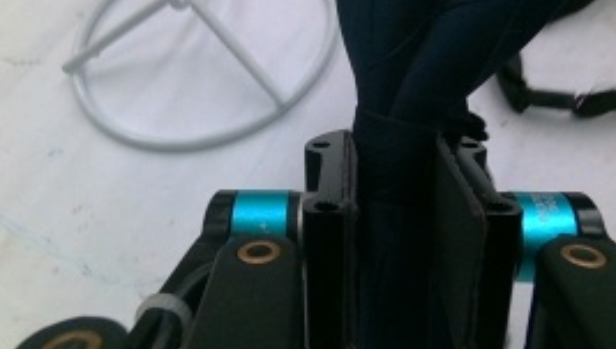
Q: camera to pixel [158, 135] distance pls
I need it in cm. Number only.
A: 23.2
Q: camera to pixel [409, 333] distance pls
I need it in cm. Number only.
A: 9.5
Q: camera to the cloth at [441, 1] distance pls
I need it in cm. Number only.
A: 8.0
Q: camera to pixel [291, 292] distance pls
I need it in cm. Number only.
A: 6.4
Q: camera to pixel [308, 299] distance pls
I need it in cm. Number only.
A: 7.9
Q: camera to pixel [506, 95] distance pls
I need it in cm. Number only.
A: 20.5
